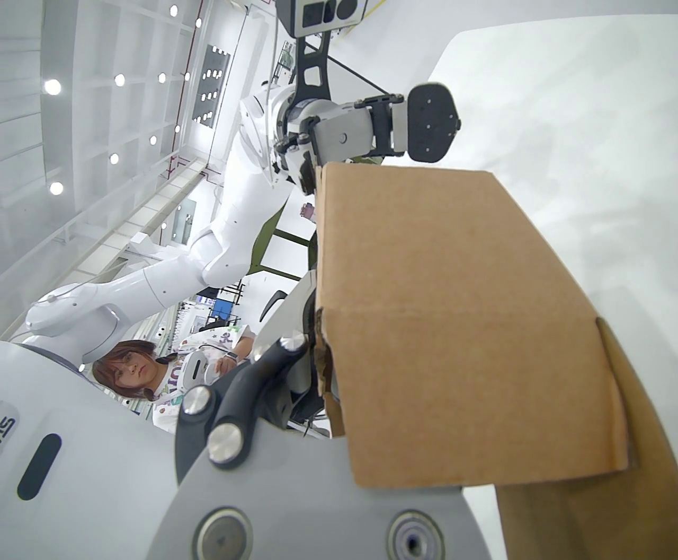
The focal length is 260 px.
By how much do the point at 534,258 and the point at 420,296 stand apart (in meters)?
0.044

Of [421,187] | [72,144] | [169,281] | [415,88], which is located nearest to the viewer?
[421,187]

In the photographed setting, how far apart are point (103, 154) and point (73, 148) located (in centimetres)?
65.8

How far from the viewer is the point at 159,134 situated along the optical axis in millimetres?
5687

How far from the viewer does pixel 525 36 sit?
289mm

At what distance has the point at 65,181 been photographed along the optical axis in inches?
149.02

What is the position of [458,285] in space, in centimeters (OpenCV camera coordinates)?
(3.5, 0.6, 6.9)

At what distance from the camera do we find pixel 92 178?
169.74 inches

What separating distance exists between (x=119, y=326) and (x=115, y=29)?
569.5cm

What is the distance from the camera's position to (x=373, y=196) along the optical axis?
0.324ft

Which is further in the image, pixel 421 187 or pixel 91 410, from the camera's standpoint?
pixel 91 410

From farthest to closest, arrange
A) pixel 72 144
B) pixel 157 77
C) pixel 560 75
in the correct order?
1. pixel 157 77
2. pixel 72 144
3. pixel 560 75

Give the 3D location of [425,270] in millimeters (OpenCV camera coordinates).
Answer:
(27, 2, 73)

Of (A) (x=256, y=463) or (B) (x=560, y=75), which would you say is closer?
(A) (x=256, y=463)

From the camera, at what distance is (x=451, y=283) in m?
0.070

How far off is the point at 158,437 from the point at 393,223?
514mm

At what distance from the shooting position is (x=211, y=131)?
20.019 ft

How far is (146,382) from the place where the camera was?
0.884 metres

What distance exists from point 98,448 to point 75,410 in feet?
0.188

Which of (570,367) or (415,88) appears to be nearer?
(570,367)

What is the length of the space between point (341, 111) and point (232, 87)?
22.929 feet

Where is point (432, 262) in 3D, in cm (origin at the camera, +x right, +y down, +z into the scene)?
(2.9, -0.1, 7.5)

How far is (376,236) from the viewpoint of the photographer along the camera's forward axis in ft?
0.272
